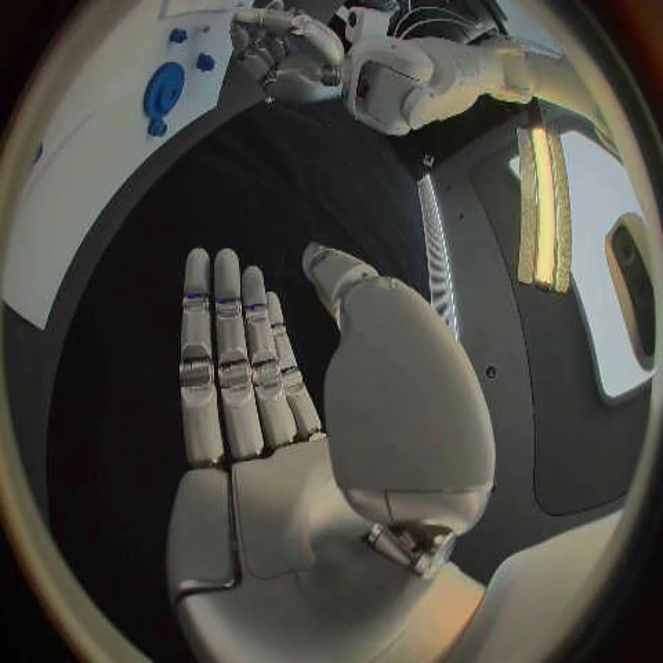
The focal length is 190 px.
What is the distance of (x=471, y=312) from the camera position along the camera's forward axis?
4.450 ft

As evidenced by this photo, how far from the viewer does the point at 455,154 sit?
5.619 ft

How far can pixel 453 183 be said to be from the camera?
1.70 meters

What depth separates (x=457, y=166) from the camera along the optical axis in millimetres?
1672

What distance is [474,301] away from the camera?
135.6 centimetres

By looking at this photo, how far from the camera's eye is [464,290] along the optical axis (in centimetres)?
144.8

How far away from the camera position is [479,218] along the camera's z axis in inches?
55.50
